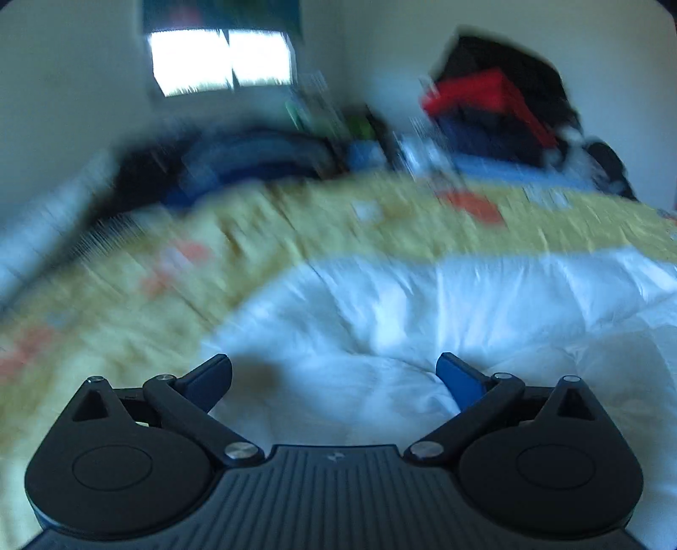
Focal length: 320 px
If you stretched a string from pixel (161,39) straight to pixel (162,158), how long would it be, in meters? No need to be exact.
1.40
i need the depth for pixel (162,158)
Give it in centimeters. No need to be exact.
61
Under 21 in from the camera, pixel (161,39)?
no
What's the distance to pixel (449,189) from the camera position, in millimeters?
468
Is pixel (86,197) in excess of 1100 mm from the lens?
no
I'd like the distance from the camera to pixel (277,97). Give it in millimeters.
1925
